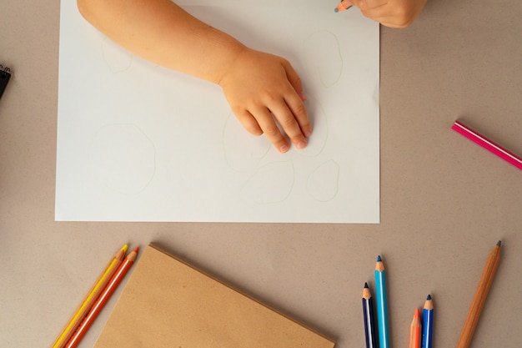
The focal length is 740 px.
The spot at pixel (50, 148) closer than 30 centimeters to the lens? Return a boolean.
False
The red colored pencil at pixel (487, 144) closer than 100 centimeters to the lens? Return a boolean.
True
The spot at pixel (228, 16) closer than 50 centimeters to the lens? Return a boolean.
False
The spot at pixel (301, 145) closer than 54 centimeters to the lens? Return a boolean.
False
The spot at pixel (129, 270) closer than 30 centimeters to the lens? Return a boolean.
False
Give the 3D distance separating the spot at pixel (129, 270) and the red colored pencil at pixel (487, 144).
The Euclidean distance from the spot at pixel (129, 270) to the red colored pencil at pixel (487, 144) measures 35.4 centimeters.
